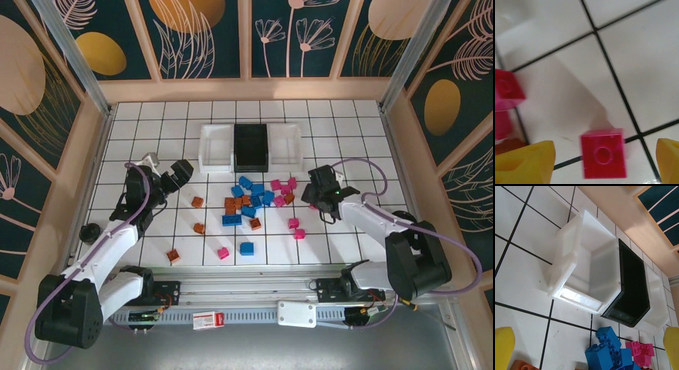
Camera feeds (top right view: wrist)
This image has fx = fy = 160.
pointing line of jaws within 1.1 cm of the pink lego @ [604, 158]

no

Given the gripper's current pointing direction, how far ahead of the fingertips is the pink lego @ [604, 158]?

I'd say 1.2 cm.

